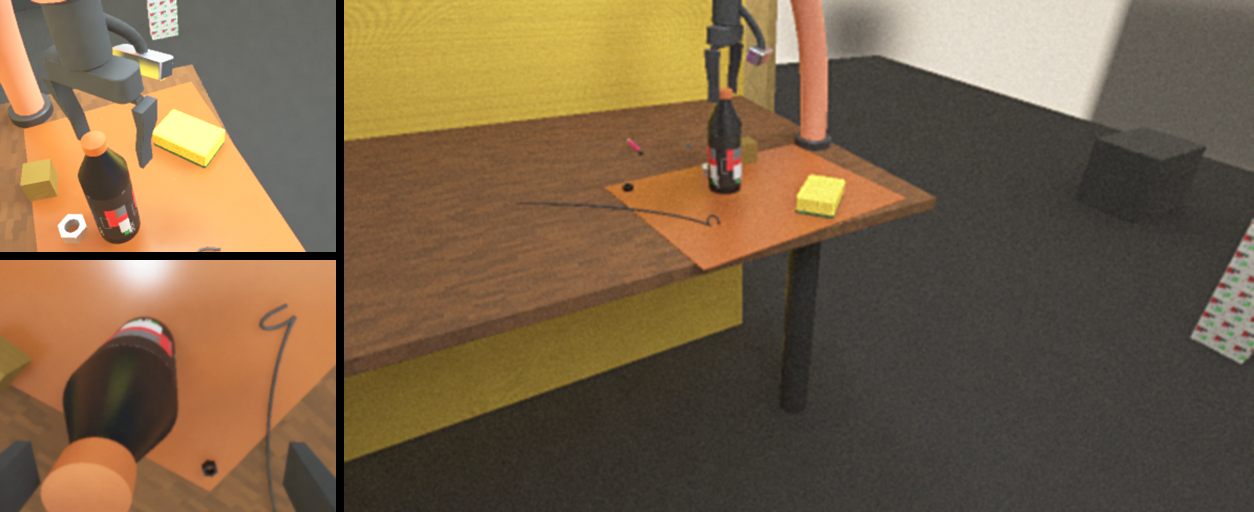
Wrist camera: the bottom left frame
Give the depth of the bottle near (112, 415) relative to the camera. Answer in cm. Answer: approximately 10.5 cm
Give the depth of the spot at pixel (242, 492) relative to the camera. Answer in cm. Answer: approximately 36.2 cm
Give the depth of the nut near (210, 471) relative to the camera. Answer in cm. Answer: approximately 33.6 cm
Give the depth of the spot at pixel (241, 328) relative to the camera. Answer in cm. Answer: approximately 25.5 cm
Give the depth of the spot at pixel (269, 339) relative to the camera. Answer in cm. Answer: approximately 26.0 cm
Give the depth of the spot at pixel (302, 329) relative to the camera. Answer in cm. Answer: approximately 25.4 cm
